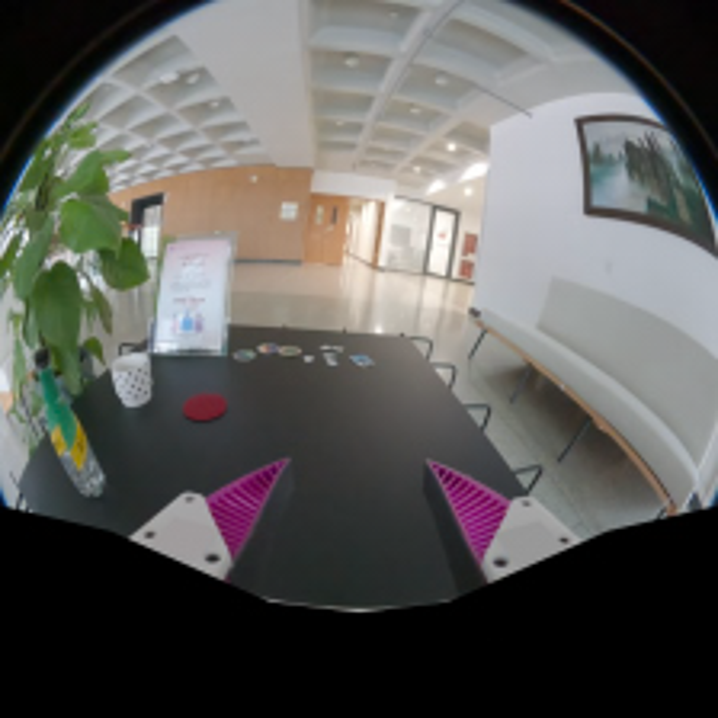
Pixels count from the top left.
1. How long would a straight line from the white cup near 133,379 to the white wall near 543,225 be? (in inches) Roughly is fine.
About 119 inches.
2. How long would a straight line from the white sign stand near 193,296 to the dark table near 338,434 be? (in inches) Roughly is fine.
About 21 inches.
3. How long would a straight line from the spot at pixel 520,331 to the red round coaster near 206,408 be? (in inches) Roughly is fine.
About 66 inches.
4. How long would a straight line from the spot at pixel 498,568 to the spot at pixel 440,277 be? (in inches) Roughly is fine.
About 288 inches.
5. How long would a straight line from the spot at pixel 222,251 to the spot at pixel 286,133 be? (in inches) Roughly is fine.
About 194 inches.
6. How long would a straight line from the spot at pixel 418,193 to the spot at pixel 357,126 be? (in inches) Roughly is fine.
About 115 inches.
